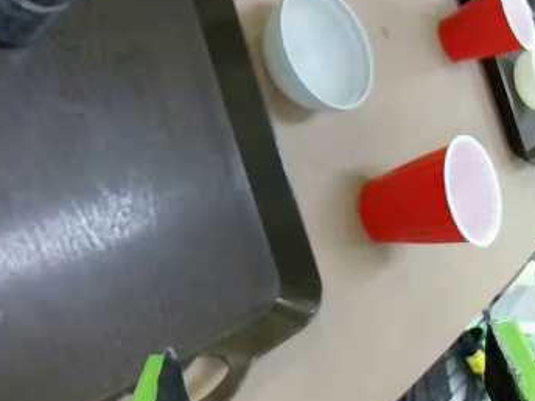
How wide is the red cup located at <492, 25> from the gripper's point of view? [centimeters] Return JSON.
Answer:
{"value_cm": 8}
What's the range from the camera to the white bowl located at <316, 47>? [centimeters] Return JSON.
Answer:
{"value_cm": 51}
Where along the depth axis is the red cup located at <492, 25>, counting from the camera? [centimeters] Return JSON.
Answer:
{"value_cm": 68}
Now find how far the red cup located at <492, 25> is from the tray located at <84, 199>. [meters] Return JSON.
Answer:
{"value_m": 0.55}
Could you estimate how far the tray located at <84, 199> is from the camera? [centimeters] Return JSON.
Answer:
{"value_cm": 34}
